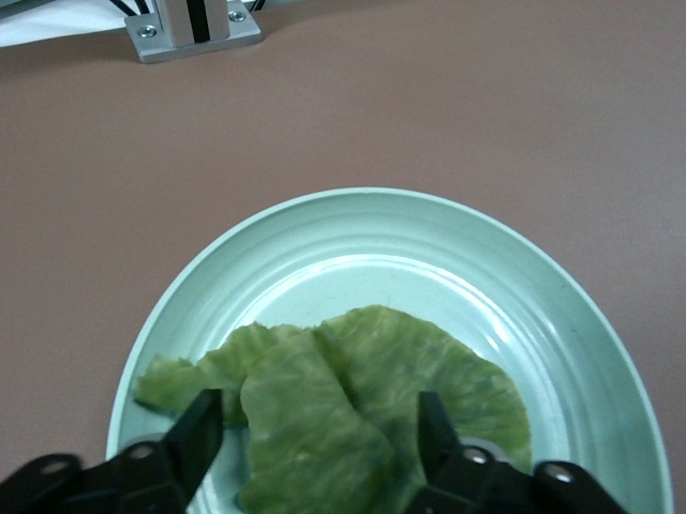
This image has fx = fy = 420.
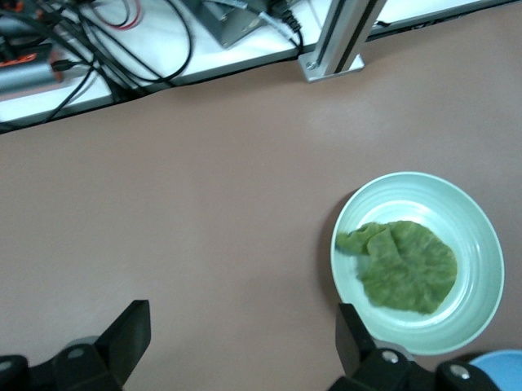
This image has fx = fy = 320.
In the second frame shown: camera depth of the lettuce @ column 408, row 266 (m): 0.36
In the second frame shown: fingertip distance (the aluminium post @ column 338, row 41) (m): 0.32
